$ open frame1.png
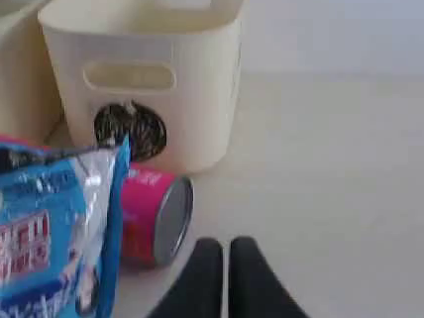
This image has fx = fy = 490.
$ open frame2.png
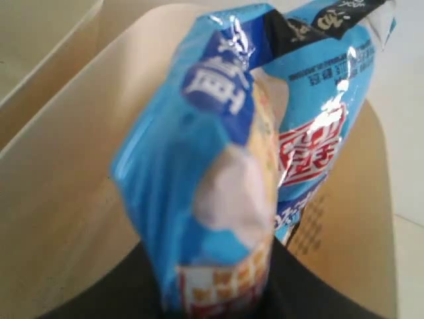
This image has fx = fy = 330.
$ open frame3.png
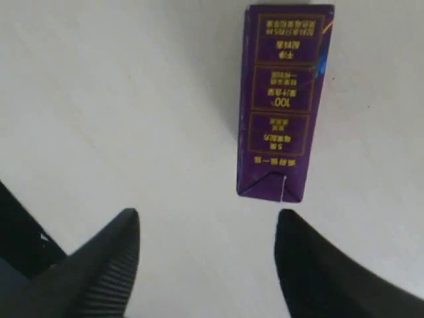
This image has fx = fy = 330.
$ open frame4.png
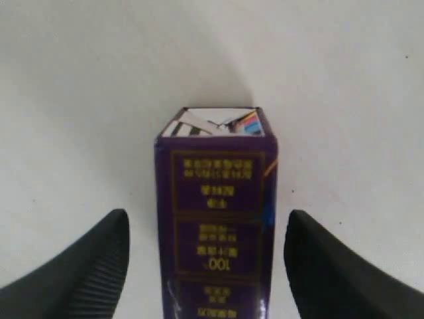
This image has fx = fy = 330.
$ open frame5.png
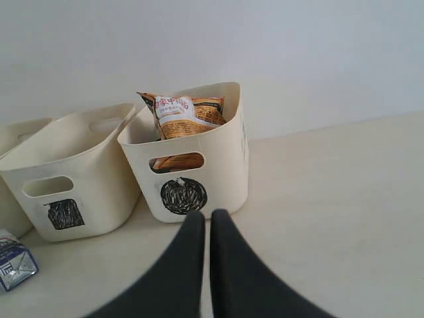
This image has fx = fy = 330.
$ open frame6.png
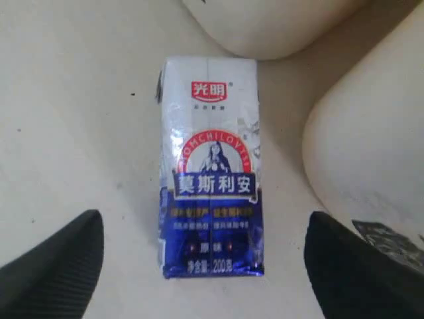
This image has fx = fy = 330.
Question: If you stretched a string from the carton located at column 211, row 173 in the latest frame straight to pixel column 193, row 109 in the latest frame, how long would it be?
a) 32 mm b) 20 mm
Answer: a

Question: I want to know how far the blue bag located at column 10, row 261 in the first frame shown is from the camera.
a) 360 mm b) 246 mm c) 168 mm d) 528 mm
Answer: b

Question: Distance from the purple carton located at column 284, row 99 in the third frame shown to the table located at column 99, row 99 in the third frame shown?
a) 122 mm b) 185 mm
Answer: a

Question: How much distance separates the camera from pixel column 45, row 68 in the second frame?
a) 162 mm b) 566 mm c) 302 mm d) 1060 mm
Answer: a

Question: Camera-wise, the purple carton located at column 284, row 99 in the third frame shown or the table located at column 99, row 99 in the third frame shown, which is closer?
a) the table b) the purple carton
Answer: b

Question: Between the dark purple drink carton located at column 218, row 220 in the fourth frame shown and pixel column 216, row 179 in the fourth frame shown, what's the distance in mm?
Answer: 12 mm.

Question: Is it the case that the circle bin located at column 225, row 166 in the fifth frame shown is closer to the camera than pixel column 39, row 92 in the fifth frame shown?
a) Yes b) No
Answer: a

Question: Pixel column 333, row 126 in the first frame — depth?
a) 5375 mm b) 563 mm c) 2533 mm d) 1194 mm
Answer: b

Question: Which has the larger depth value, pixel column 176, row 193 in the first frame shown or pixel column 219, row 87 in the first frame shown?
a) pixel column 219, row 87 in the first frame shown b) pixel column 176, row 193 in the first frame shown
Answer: a

